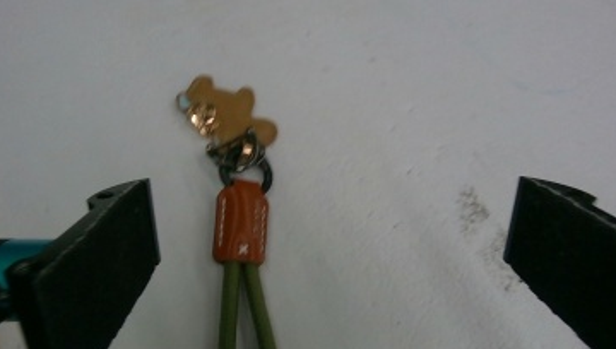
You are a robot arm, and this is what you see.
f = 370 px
[request] What's the depth of the spot at pixel [389, 209] in this frame?
[reply] Close to 7.4 in.
[request] Which one is farther, camera-wise: the spot at pixel [218, 77] or the spot at pixel [252, 259]?
[reply] The spot at pixel [218, 77] is further away.
[request] which one closer to camera, the spot at pixel [379, 320] or the spot at pixel [481, 120]?
[reply] The spot at pixel [379, 320] is the nearer one.
[request] What's the depth of the spot at pixel [483, 272] in this frame?
[reply] It's 7.1 in away.
[request] From where this photo was taken, how far away is the spot at pixel [288, 257]?
[reply] Estimated at 6.7 in.
